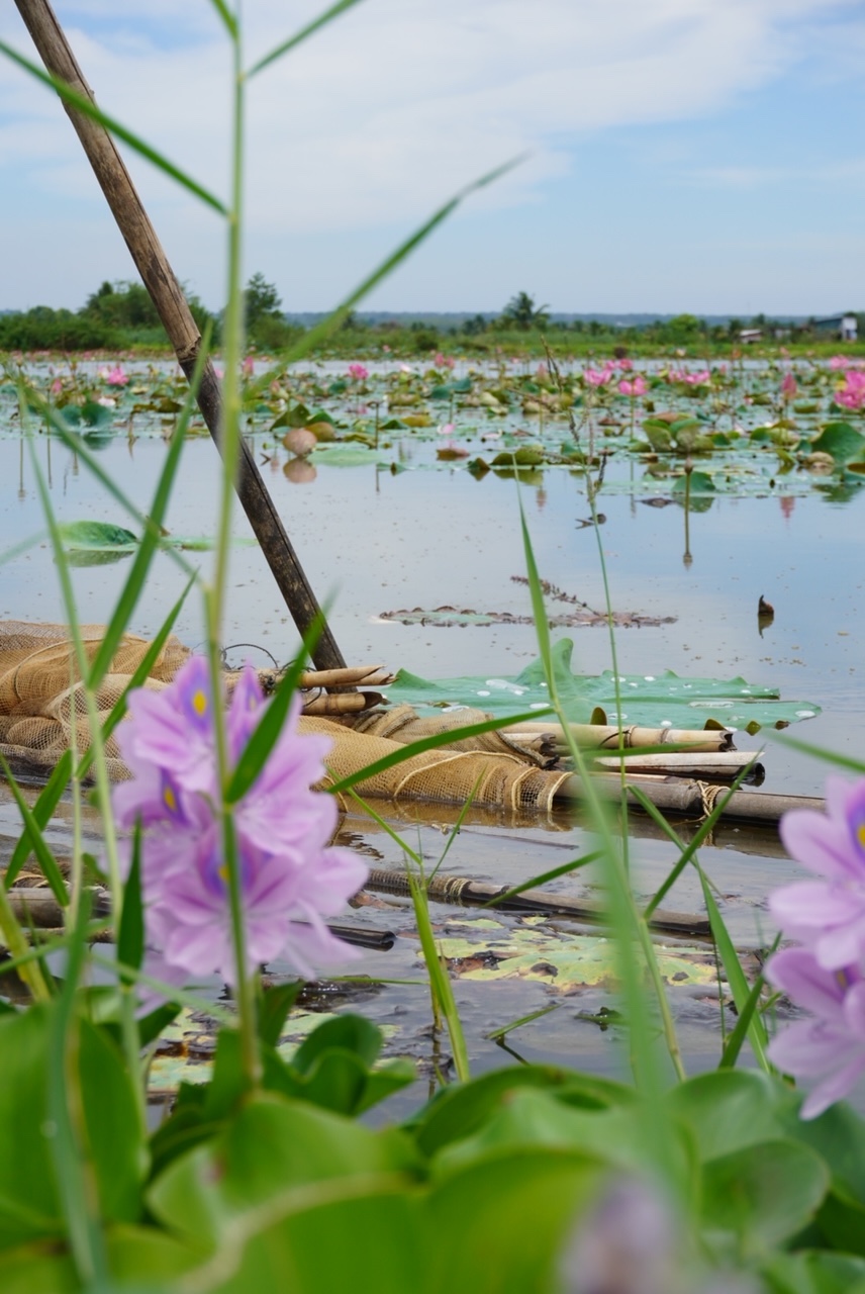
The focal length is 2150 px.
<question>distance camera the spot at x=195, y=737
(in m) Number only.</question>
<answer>1.12</answer>
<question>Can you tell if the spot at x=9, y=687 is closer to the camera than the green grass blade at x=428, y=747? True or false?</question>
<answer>False</answer>
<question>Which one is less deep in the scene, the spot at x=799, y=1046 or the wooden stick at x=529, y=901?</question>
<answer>spot at x=799, y=1046</answer>
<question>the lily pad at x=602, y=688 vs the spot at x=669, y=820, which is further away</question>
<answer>lily pad at x=602, y=688</answer>
